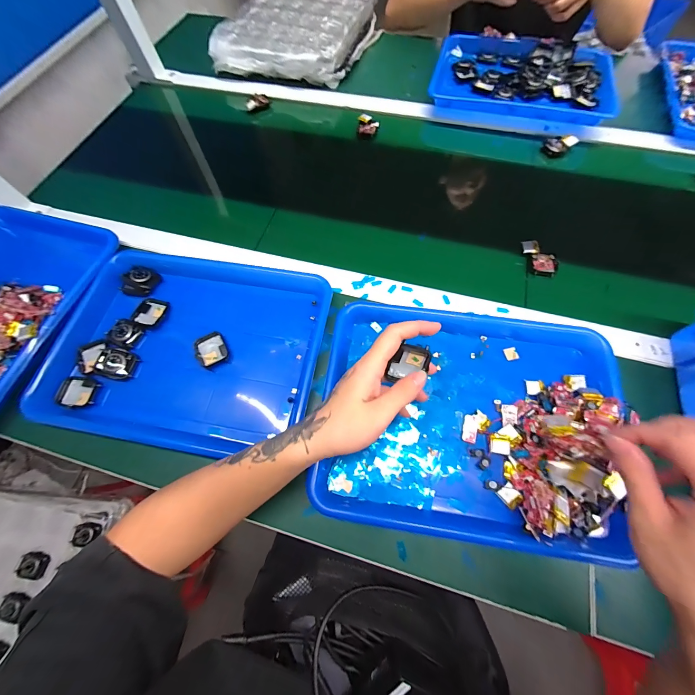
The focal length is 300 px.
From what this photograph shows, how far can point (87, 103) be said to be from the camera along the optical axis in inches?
42.87

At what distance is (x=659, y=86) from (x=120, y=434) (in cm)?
114.3

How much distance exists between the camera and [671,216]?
117.3 cm

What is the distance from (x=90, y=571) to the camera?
24.9 centimetres

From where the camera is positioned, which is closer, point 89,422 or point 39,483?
point 89,422

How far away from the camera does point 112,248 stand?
43.5 centimetres

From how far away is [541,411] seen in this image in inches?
13.28

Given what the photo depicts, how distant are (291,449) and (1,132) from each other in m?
1.398

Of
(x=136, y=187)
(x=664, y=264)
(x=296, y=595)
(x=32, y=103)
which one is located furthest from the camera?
(x=664, y=264)

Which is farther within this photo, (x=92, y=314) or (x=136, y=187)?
(x=136, y=187)

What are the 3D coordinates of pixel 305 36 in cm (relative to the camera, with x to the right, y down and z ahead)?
(-8.3, -61.7, 58.5)

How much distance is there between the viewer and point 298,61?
1.917 ft

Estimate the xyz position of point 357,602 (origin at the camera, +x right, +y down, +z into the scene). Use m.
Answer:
(0.012, 0.303, 0.351)

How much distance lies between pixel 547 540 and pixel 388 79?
846mm

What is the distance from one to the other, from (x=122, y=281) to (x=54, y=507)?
1.474ft

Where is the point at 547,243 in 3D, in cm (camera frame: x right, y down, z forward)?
(106.1, -55.1, 157.1)

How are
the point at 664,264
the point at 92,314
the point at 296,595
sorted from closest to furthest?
the point at 296,595 < the point at 92,314 < the point at 664,264

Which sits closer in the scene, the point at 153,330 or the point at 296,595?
the point at 296,595

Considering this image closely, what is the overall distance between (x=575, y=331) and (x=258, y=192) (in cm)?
103.6

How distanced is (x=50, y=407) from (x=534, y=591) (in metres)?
0.565

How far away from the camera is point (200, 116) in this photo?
0.768 m

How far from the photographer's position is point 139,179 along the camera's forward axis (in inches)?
28.82

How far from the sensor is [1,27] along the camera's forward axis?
36.15 inches
